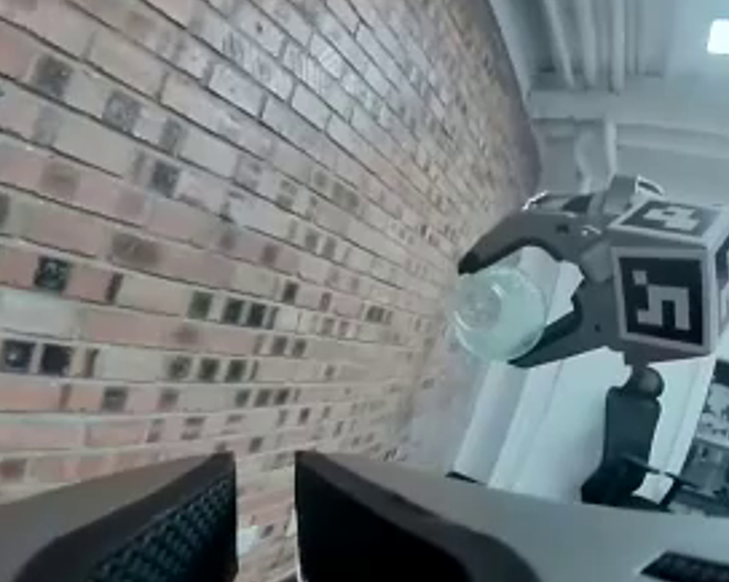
Please estimate how far the spot at pixel (x=277, y=245) lies from the spot at pixel (x=164, y=403).
[A] 36 cm [B] 72 cm
[A]
What's the distance from my viewpoint to the spot at pixel (x=277, y=245)?
[A] 317 cm [B] 644 cm [C] 156 cm [D] 77 cm
[D]
What is the true 3D distance from the spot at pixel (x=57, y=430) to the spot at pixel (x=561, y=9)?
[A] 223 cm [B] 150 cm
[A]
For the spot at pixel (x=164, y=403) and the spot at pixel (x=400, y=301), which is farther from the camera?
[A] the spot at pixel (x=164, y=403) [B] the spot at pixel (x=400, y=301)
[B]
If I'm looking through this camera, how far away is the spot at pixel (x=443, y=138)?
[A] 36 cm [B] 130 cm [C] 68 cm [D] 247 cm
[B]
I'd like the distance from the camera to the spot at pixel (x=561, y=9).
[A] 153 cm [B] 81 cm
[A]
The spot at pixel (x=95, y=4) or the spot at pixel (x=57, y=430), farther from camera?
[A] the spot at pixel (x=95, y=4) [B] the spot at pixel (x=57, y=430)
[B]
